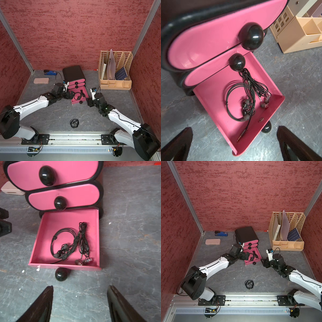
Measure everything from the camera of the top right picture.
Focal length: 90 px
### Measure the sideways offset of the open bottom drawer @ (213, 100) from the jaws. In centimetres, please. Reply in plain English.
5.1 centimeters to the left to line up with the open bottom drawer @ (213, 100).

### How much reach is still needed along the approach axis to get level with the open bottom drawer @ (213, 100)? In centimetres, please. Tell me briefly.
10.5 centimeters forward.

